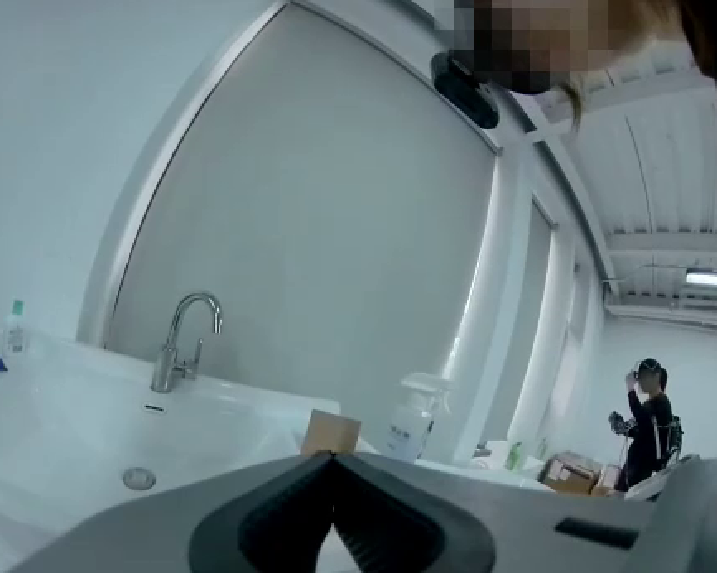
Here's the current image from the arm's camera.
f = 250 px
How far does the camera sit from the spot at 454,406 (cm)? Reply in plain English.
Along the camera's viewing axis, the spot at 454,406 is 126.3 centimetres out.
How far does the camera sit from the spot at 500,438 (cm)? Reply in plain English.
Along the camera's viewing axis, the spot at 500,438 is 173.5 centimetres out.
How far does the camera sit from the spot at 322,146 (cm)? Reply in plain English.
Along the camera's viewing axis, the spot at 322,146 is 98.6 centimetres out.
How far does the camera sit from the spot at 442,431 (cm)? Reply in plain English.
Along the camera's viewing axis, the spot at 442,431 is 123.5 centimetres out.
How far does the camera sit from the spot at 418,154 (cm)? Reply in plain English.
Along the camera's viewing axis, the spot at 418,154 is 127.1 centimetres out.
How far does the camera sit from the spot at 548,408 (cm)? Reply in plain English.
Along the camera's viewing axis, the spot at 548,408 is 224.9 centimetres out.
